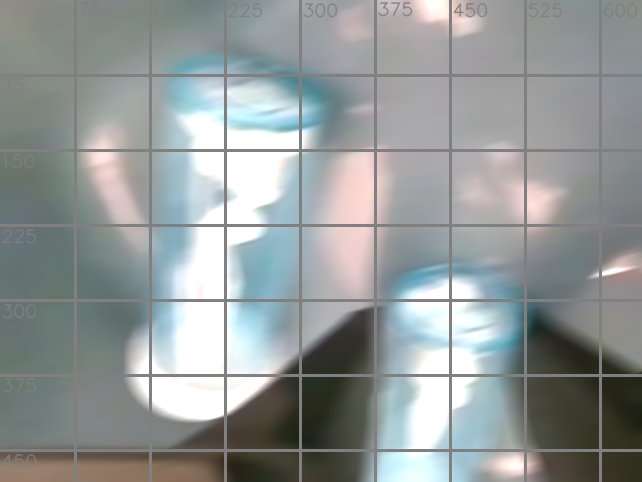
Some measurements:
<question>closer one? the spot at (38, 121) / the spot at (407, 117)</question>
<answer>spot at (407, 117)</answer>
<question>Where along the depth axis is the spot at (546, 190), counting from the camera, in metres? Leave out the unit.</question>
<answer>0.087</answer>
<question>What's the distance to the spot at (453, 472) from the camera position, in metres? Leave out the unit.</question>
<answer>0.102</answer>
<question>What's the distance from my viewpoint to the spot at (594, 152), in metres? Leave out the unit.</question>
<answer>0.081</answer>
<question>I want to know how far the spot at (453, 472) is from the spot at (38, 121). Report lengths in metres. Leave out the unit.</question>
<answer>0.103</answer>
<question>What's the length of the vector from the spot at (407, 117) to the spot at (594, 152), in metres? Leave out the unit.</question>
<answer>0.030</answer>
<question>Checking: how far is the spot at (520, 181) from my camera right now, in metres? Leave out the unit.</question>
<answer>0.087</answer>
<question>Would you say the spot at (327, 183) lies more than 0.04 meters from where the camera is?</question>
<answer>yep</answer>
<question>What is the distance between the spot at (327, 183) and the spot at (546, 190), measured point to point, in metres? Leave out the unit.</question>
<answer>0.037</answer>
